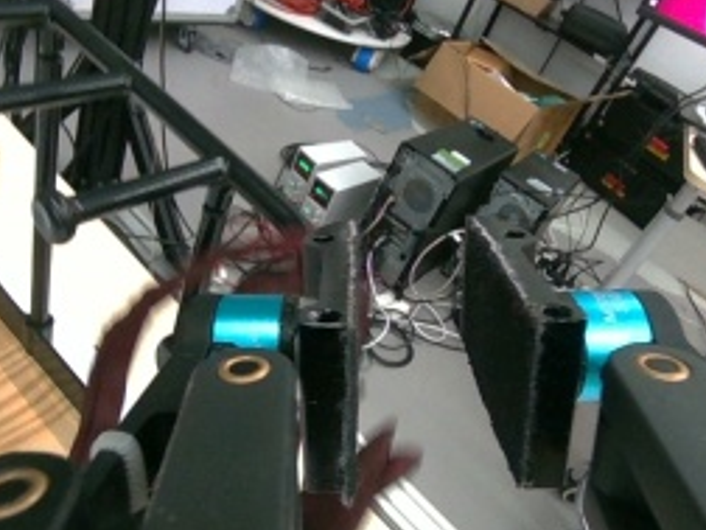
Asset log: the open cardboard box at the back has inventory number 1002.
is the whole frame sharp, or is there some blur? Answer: some blur, image is soft
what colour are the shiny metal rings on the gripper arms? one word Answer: blue
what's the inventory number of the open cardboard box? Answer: 1002
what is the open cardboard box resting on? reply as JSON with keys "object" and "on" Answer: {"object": "open cardboard box", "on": "floor"}
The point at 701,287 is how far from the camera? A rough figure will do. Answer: Around 1.6 meters
